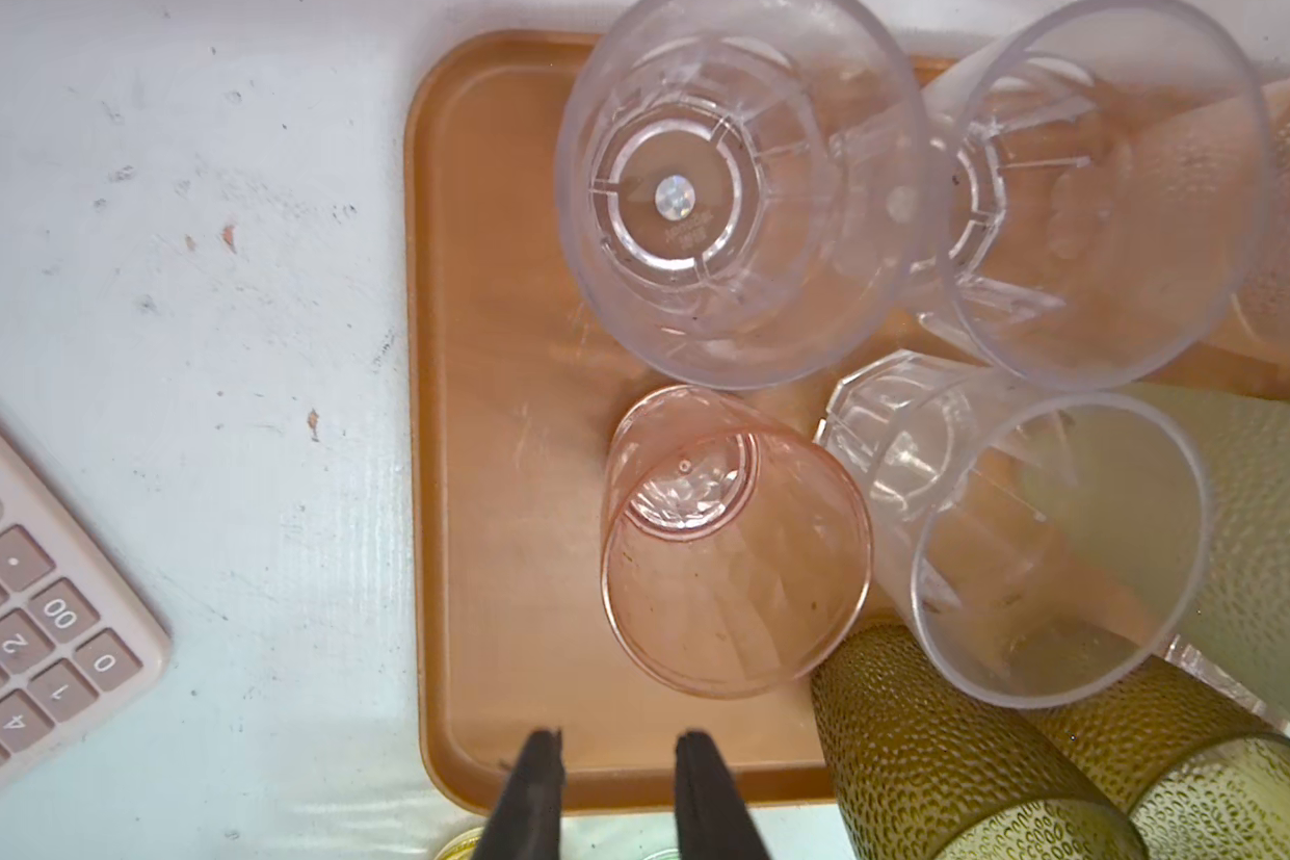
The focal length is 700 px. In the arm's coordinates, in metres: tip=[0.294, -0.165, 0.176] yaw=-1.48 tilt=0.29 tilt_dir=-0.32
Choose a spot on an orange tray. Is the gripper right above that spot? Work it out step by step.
Orange tray: at (524, 385)
Where the gripper would land: (554, 438)
Gap right in the picture: about -0.010 m
Gap up in the picture: about 0.019 m
Picture right, in the arm's axes = (cos(yaw), sin(yaw)) = (cos(-1.48), sin(-1.48)) = (0.091, -0.996)
Picture up, in the arm's axes = (-sin(yaw), cos(yaw)) = (0.996, 0.091)
Move = gap right * picture right + gap up * picture up = -0.010 * (0.091, -0.996) + 0.019 * (0.996, 0.091) = (0.018, 0.012) m
Target = tip + move = (0.294, -0.165) + (0.018, 0.012) = (0.312, -0.153) m
Distance to move = sqrt(0.018^2 + 0.012^2) = 0.022 m
Lined up (within 0.02 m)? 0.022 >= 0.02, so no
